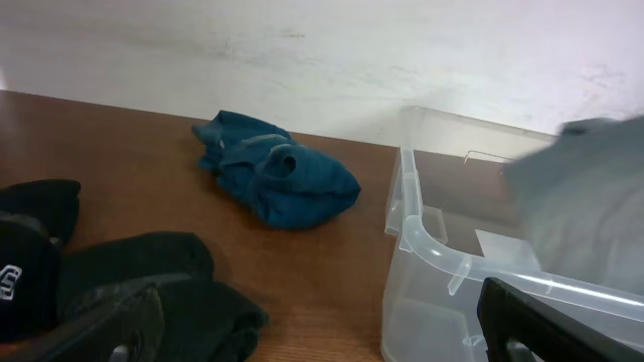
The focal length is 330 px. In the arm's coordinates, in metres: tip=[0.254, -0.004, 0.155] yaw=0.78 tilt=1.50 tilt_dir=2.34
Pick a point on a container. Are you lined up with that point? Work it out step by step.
Container: at (435, 328)
Spot straight below the gripper: below the picture
Error right in the picture ≈ 0.086 m
Error up in the picture ≈ 0.064 m
Picture right, in the arm's axes = (cos(yaw), sin(yaw)) = (cos(0.78), sin(0.78)) = (0.711, 0.703)
Picture up, in the arm's axes = (-sin(yaw), cos(yaw)) = (-0.703, 0.711)
Move = error right × picture right + error up × picture up = 0.086 × (0.711, 0.703) + 0.064 × (-0.703, 0.711) = (0.016, 0.106) m
New position = tip + move = (0.254, -0.004) + (0.016, 0.106) = (0.270, 0.102) m
Distance to move = √(0.016² + 0.106²) = 0.107 m
Lined up (within 0.02 m)? 0.107 ≥ 0.02, so no
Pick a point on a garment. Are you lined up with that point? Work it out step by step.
Garment: at (292, 184)
Spot straight below the gripper: below the picture
Error right in the picture ≈ -0.017 m
Error up in the picture ≈ 0.243 m
Picture right, in the arm's axes = (cos(yaw), sin(yaw)) = (cos(0.78), sin(0.78)) = (0.711, 0.703)
Picture up, in the arm's axes = (-sin(yaw), cos(yaw)) = (-0.703, 0.711)
Move = error right × picture right + error up × picture up = -0.017 × (0.711, 0.703) + 0.243 × (-0.703, 0.711) = (-0.183, 0.161) m
New position = tip + move = (0.254, -0.004) + (-0.183, 0.161) = (0.071, 0.157) m
Distance to move = √((-0.183)² + 0.161²) = 0.244 m
Lined up (within 0.02 m)? 0.244 ≥ 0.02, so no
